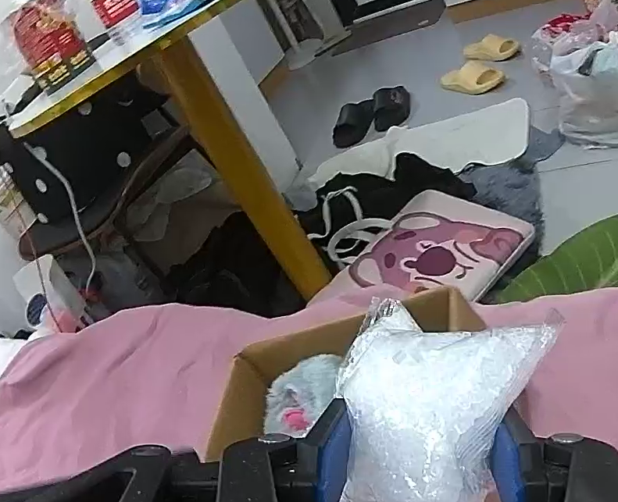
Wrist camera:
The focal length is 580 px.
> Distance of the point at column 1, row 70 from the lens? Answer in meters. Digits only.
1.34
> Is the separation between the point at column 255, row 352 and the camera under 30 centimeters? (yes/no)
No.
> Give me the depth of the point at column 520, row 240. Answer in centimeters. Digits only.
102
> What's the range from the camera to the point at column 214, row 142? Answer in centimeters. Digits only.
96
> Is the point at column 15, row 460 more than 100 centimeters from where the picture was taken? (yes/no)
No.
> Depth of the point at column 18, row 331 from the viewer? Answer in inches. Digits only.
56
